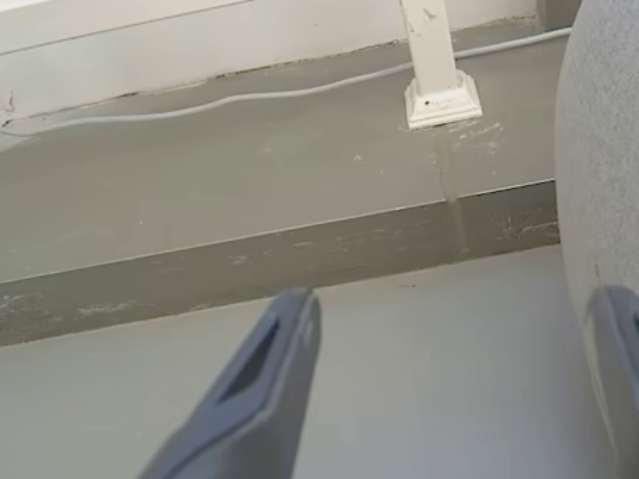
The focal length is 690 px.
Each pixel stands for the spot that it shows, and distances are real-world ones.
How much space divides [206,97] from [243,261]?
0.969 ft

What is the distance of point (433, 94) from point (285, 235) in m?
0.203

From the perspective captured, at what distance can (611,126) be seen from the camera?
0.261 m

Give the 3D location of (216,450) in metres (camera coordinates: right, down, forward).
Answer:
(-0.011, 0.024, 0.080)

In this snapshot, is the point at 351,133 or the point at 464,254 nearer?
the point at 464,254

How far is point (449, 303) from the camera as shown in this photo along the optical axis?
0.579 meters

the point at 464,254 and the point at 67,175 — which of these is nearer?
the point at 464,254

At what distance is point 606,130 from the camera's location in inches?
10.52

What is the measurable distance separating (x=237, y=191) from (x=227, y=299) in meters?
0.101

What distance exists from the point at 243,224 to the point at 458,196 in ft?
0.632

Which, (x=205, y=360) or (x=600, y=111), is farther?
(x=205, y=360)

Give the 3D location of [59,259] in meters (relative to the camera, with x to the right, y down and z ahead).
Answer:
(-0.231, 0.019, 0.660)

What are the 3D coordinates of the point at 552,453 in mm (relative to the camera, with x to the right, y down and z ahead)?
(161, 149, 452)

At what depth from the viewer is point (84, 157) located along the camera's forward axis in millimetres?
799

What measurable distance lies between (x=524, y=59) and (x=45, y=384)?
56.8cm

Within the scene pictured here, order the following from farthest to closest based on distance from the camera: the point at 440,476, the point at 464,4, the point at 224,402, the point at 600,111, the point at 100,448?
the point at 464,4 > the point at 100,448 > the point at 440,476 > the point at 600,111 > the point at 224,402

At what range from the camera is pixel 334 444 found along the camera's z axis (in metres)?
0.513

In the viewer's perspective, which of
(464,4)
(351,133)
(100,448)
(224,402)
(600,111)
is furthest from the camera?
(464,4)

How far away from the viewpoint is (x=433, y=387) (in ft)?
1.713

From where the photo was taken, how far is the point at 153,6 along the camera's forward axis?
613 millimetres

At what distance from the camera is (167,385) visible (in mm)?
606

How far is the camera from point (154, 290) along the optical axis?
652 millimetres

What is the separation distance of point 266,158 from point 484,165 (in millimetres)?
220
